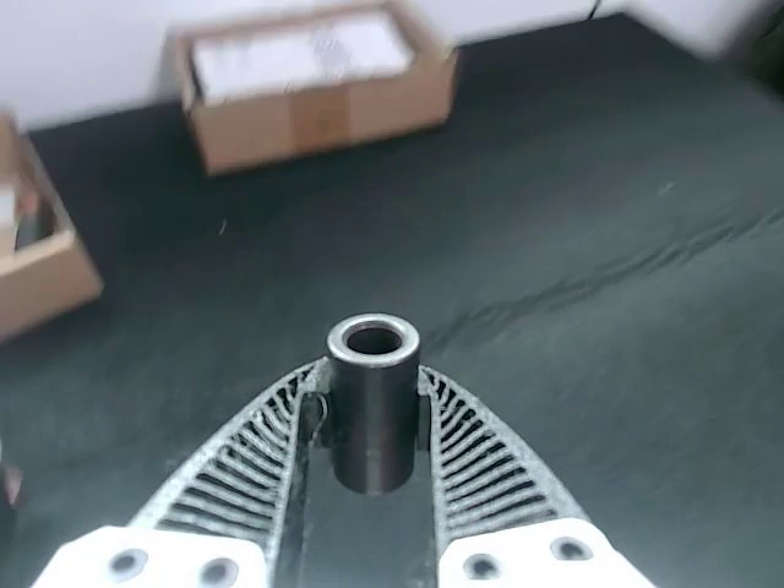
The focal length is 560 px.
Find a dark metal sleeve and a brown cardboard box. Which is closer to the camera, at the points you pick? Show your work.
Dark metal sleeve: at (371, 444), depth ≈ 12.6 cm
Brown cardboard box: at (265, 128), depth ≈ 45.2 cm
Comparison: 12.6 < 45.2
Answer: dark metal sleeve
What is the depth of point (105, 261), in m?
0.413
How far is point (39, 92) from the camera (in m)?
0.505
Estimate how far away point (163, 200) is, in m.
0.461
